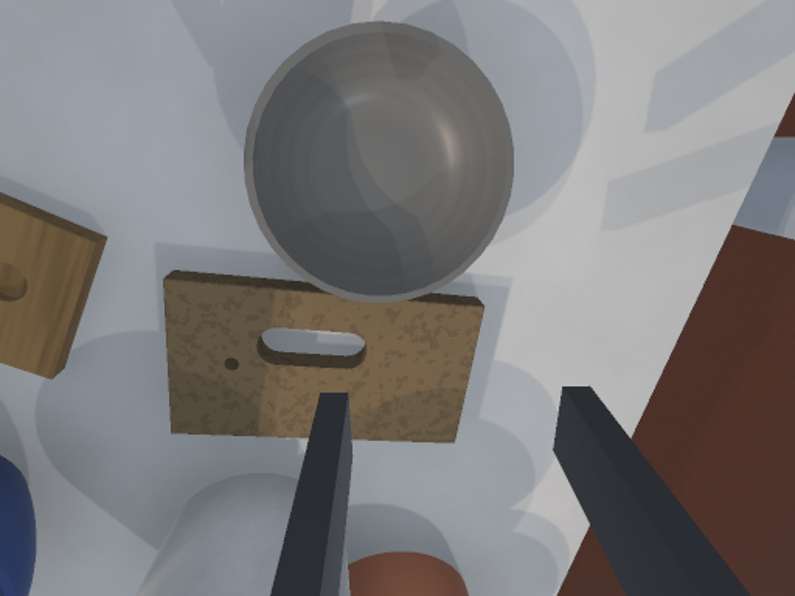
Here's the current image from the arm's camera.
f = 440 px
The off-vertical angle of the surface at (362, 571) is 2 deg.
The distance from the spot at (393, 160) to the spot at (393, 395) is 107 millimeters.
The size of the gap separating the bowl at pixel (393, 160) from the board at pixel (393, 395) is 11 millimeters.
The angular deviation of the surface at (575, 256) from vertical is 90 deg.
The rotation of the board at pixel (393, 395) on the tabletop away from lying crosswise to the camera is 8 deg.
